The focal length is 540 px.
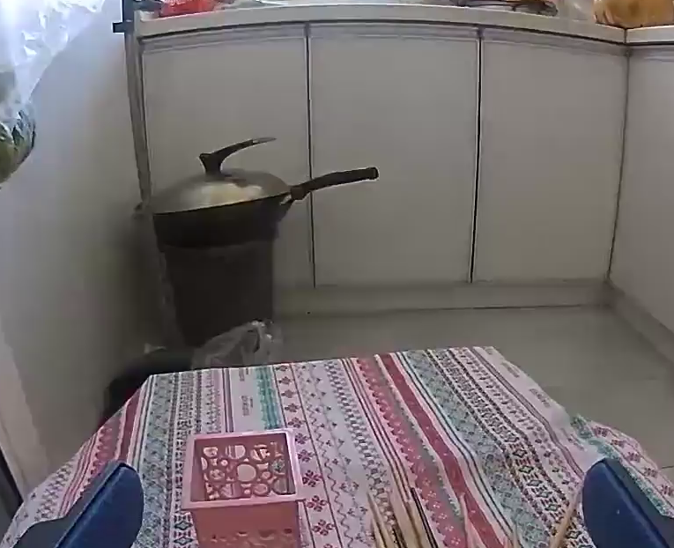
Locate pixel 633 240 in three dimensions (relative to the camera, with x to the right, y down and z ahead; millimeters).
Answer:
(759, -97, 1255)

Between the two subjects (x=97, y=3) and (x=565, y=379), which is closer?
(x=97, y=3)

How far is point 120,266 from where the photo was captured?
1095 mm

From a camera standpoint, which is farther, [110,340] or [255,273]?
[255,273]

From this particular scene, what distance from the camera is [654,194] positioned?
1.132 meters

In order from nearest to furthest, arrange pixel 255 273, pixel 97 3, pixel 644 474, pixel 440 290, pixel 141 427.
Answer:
pixel 97 3, pixel 644 474, pixel 141 427, pixel 255 273, pixel 440 290

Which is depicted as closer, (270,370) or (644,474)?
(644,474)

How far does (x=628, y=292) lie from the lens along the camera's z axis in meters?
1.288

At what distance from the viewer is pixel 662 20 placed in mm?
1069

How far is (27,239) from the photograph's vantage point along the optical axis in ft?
2.352

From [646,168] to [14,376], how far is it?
1.335 meters

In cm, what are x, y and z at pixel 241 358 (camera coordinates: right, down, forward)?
(-16.5, 14.3, 92.3)

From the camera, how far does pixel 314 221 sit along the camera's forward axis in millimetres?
1334

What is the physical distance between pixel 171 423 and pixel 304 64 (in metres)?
0.919

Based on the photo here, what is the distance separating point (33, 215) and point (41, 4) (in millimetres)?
503

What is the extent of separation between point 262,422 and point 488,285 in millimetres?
991

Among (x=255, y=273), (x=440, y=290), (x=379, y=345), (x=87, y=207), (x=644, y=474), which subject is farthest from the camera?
(x=440, y=290)

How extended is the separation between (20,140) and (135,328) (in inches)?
36.25

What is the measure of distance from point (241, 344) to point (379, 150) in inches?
23.89

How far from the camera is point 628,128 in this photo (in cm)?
123.3

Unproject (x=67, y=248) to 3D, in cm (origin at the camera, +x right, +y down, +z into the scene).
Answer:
(-46.4, -5.1, 85.7)

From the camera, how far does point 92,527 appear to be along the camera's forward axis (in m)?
0.087

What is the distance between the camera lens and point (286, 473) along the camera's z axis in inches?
15.08
